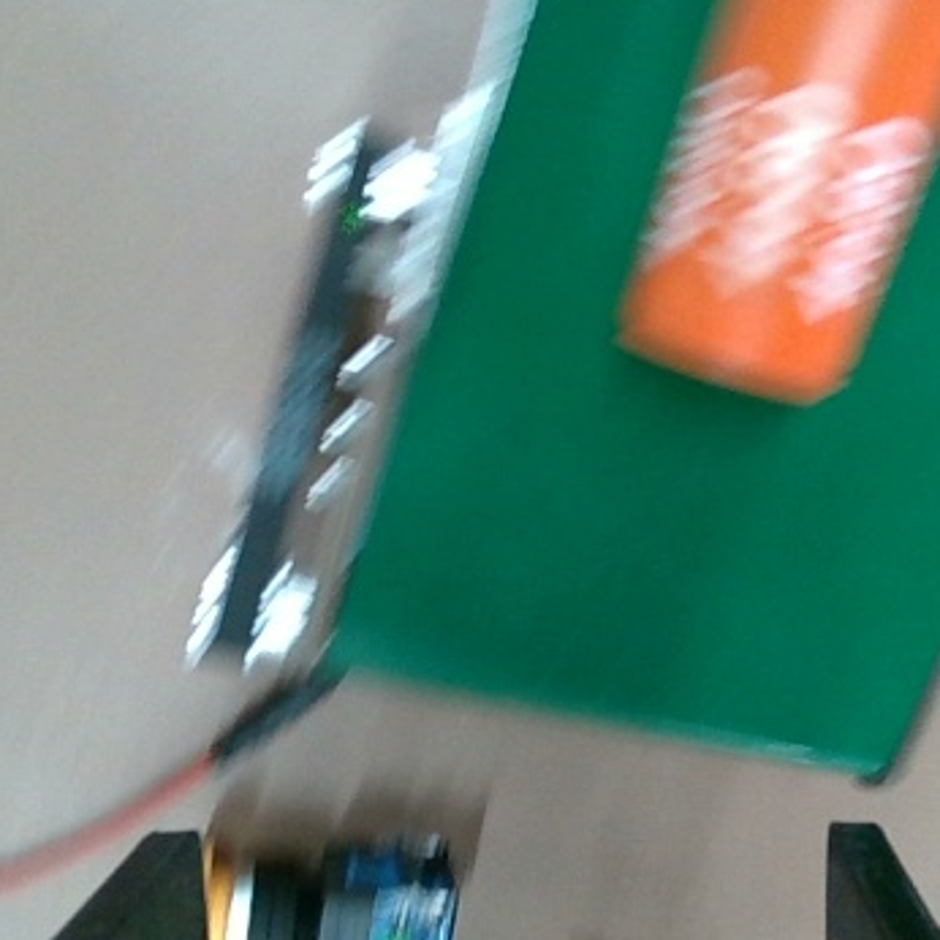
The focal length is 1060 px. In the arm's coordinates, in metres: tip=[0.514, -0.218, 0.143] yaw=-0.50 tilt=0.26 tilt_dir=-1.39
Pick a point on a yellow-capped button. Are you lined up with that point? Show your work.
Yellow-capped button: at (343, 916)
Going straight down, the gripper lands at: (483, 615)
Offset right in the image ≈ -0.043 m
Offset up in the image ≈ -0.110 m
Image right, in the arm's axes = (cos(yaw), sin(yaw)) = (cos(-0.50), sin(-0.50)) = (0.878, -0.479)
Image up, in the arm's axes = (-sin(yaw), cos(yaw)) = (0.479, 0.878)
Move = offset right × image right + offset up × image up = -0.043 × (0.878, -0.479) + (-0.110) × (0.479, 0.878) = (-0.090, -0.076) m
New position = tip + move = (0.514, -0.218) + (-0.090, -0.076) = (0.424, -0.294) m
Length of the move = √((-0.090)² + (-0.076)²) = 0.118 m
Lined up (within 0.02 m)? 0.118 ≥ 0.02, so no
